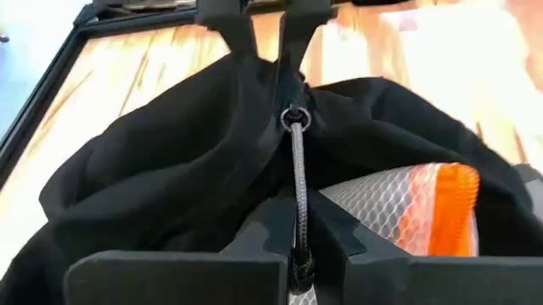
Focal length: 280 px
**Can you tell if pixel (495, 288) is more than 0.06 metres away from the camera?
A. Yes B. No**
B

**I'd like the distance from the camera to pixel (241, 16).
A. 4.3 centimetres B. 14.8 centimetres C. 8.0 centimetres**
B

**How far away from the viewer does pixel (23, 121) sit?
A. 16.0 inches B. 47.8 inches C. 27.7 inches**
A

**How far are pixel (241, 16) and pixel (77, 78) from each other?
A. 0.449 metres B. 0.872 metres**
A

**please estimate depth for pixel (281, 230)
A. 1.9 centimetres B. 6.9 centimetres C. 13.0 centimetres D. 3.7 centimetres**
B

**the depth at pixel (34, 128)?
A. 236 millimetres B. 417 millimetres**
B

